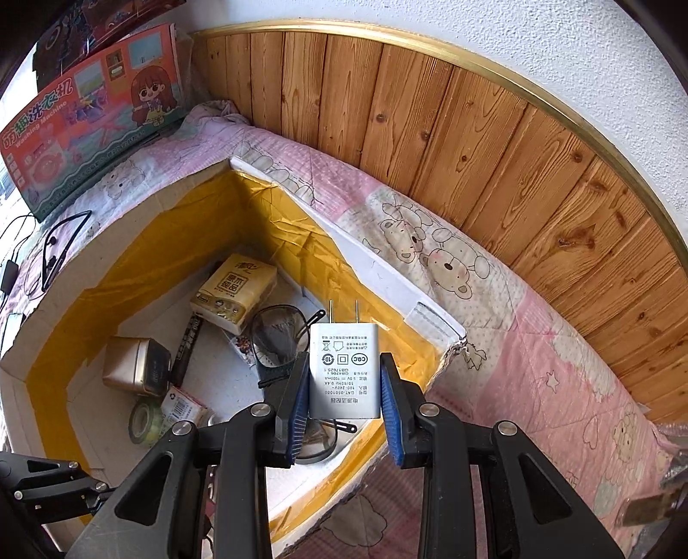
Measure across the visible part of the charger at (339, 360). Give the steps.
Actual size ≈ 2.8 cm
Edge pixels: (310, 360), (379, 360)
Size in pixels = 379 − 310 = 69 px
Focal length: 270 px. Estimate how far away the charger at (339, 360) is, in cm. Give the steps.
Distance from the camera = focal length × actual size ÷ size in pixels = 270 × 2.8 ÷ 69 = 11.0 cm
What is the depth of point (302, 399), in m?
0.090
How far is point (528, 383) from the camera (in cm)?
22.9
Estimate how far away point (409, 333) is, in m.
0.155
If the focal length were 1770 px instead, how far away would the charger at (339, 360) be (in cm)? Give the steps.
Distance from the camera = focal length × actual size ÷ size in pixels = 1770 × 2.8 ÷ 69 = 71.8 cm
